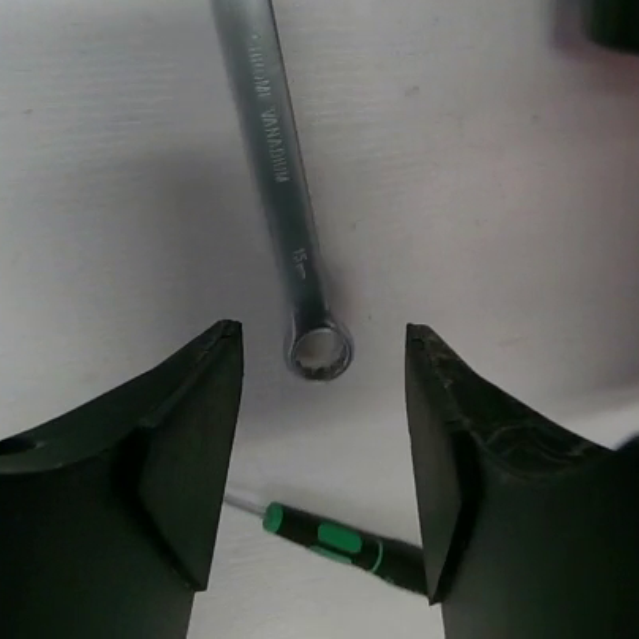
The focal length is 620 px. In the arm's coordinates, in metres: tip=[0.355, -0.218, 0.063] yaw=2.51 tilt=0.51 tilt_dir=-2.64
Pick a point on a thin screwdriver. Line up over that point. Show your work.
Thin screwdriver: pixel (393, 560)
Where the gripper would land: (292, 258)
Offset right in the image ≈ 0.036 m
Offset up in the image ≈ -0.139 m
Image right, in the arm's axes = (cos(yaw), sin(yaw)) = (cos(2.51), sin(2.51)) = (-0.807, 0.590)
Image up, in the arm's axes = (-sin(yaw), cos(yaw)) = (-0.590, -0.807)
Move = offset right × image right + offset up × image up = 0.036 × (-0.807, 0.590) + (-0.139) × (-0.590, -0.807) = (0.053, 0.133) m
New position = tip + move = (0.355, -0.218) + (0.053, 0.133) = (0.408, -0.085) m
Distance to move = √(0.053² + 0.133²) = 0.143 m
Already lined up (within 0.02 m)? 0.143 ≥ 0.02, so no
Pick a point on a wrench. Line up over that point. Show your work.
Wrench: pixel (318, 347)
Where the gripper would land: (292, 258)
Offset right in the image ≈ 0.008 m
Offset up in the image ≈ -0.034 m
Image right, in the arm's axes = (cos(yaw), sin(yaw)) = (cos(2.51), sin(2.51)) = (-0.807, 0.590)
Image up, in the arm's axes = (-sin(yaw), cos(yaw)) = (-0.590, -0.807)
Move = offset right × image right + offset up × image up = 0.008 × (-0.807, 0.590) + (-0.034) × (-0.590, -0.807) = (0.014, 0.032) m
New position = tip + move = (0.355, -0.218) + (0.014, 0.032) = (0.369, -0.186) m
Distance to move = √(0.014² + 0.032²) = 0.035 m
Already lined up (within 0.02 m)? 0.035 ≥ 0.02, so no
